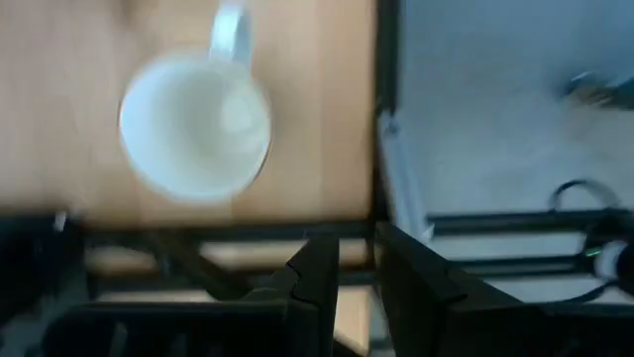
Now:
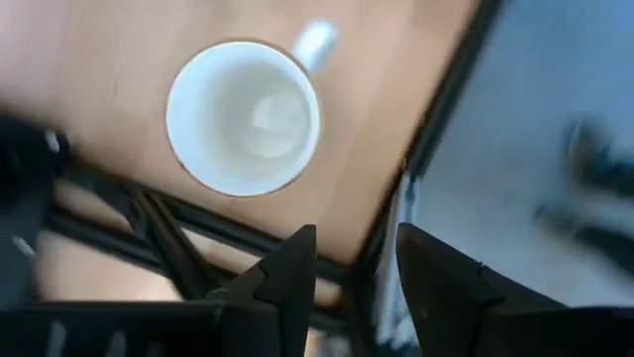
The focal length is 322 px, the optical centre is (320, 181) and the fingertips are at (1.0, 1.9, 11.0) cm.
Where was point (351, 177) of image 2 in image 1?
[331, 136]
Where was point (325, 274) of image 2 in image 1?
[346, 234]
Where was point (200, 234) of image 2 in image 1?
[223, 246]
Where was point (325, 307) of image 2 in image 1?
[358, 265]
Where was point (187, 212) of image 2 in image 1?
[204, 232]
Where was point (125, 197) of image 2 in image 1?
[143, 241]
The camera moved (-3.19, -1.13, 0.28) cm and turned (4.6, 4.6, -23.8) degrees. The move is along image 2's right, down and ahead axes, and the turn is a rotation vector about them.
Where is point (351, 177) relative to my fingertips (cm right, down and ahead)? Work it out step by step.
Same point in image 1: (331, 136)
Lens distortion: small
Without the rotation = (331, 136) rotated by (-4.6, -4.6, 23.8) degrees = (318, 164)
Parallax in x = 318 - 351 = -33 px
Pixels from centre = 318 - 320 = -2 px
Depth = (focal length * move right - pixels from centre * move ahead) / parallax = (322 * (-3.19) - (-2) * 0.28) / (-33) = (-1027.18 - (-0.56)) / (-33) = -1026.62 / (-33) = 31.1 cm
Right of the camera = (x - centre x) * depth / focal length = (351 - 320) * 31.1 / 322 = 3.0 cm
Down from the camera = (y - centre y) * depth / focal length = (177 - 181) * 31.1 / 322 = -0.4 cm
Offset = (right, down, depth) - fingertips = (3.0, -0.4, 31.1) - (1.0, 1.9, 11.0) = (2.0, -2.3, 20.1) cm
Between the fingers? no
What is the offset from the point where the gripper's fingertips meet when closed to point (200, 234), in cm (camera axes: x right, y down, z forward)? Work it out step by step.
Same point in image 1: (223, 246)
Lens distortion: small
Without the rotation = (223, 246) rotated by (-4.6, -4.6, 23.8) degrees = (169, 222)
Parallax in x = 169 - 200 = -31 px
Pixels from centre = 169 - 320 = -151 px
Depth = (focal length * move right - pixels from centre * move ahead) / parallax = (322 * (-3.19) - (-151) * 0.28) / (-31) = (-1027.18 - (-42.28)) / (-31) = -984.9 / (-31) = 31.8 cm
Right of the camera = (x - centre x) * depth / focal length = (200 - 320) * 31.8 / 322 = -11.9 cm
Down from the camera = (y - centre y) * depth / focal length = (234 - 181) * 31.8 / 322 = 5.2 cm
Offset = (right, down, depth) - fingertips = (-11.9, 5.2, 31.8) - (1.0, 1.9, 11.0) = (-12.9, 3.3, 20.8) cm
Between the fingers? no
